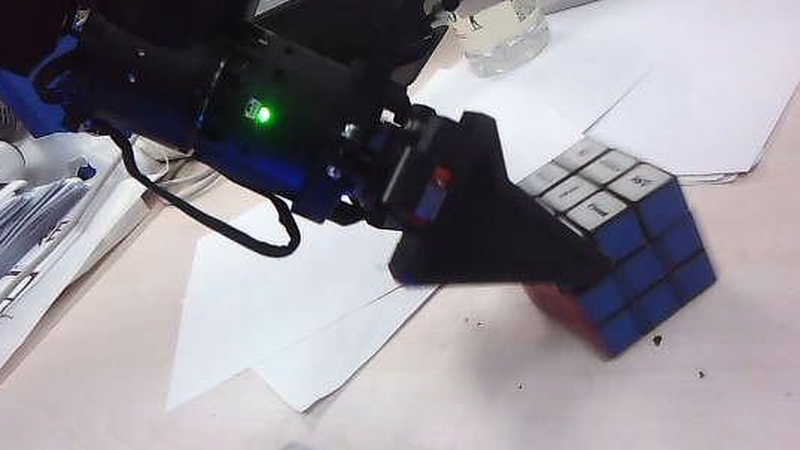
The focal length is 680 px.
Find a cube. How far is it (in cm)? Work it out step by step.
Location: (618, 201)
Edges: (549, 163), (662, 322)
Size in the image = √((662 - 549)² + (322 - 163)²) = 195 px
Real size ≈ 7.8 cm
Depth = focal length · real size / size in the image = 680 · 7.8 / 195 = 27.2 cm
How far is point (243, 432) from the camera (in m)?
0.364
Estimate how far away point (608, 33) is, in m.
0.486
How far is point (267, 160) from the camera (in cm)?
24.4
